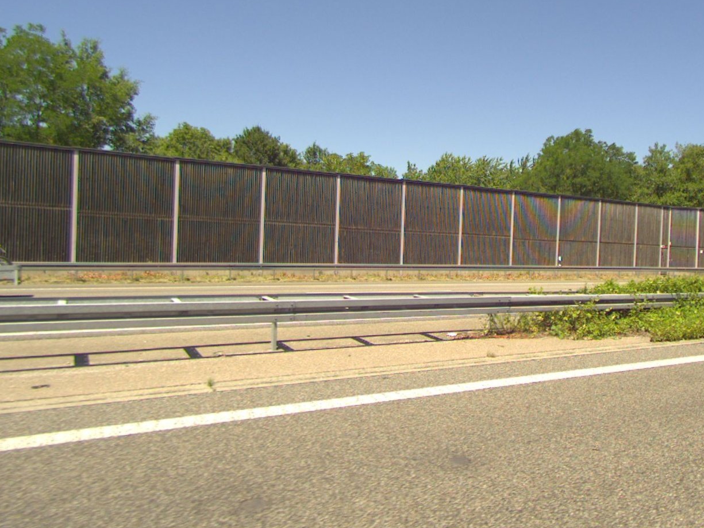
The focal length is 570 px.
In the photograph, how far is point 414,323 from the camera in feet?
35.6

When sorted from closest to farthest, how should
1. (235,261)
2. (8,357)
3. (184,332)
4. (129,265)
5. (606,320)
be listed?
(8,357) → (184,332) → (606,320) → (129,265) → (235,261)

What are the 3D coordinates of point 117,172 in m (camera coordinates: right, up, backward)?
(-10.20, 3.87, -26.04)

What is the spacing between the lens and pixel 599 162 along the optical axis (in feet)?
162

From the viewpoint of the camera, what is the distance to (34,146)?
974 inches

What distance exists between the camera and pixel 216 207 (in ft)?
91.0

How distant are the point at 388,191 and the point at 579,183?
2405cm

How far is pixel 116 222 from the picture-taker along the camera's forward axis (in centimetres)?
2616

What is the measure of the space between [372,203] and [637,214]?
2224 cm

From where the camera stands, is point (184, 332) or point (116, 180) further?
point (116, 180)

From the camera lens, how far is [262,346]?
847 cm

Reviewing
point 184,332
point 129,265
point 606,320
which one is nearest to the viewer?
point 184,332

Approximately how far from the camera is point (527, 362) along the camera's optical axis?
24.2ft

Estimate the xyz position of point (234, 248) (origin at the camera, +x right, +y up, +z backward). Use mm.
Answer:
(-5606, 730, -28284)

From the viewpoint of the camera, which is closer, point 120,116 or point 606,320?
point 606,320

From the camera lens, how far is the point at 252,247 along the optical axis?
28.6 meters

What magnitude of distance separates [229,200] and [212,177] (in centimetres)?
125

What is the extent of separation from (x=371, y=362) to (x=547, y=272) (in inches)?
1188

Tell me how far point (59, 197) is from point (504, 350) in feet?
74.0

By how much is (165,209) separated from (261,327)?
1853 centimetres

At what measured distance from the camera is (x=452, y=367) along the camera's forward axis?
23.6ft

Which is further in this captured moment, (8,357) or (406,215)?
(406,215)

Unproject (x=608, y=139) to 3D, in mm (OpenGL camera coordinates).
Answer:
(24544, 11456, -51717)
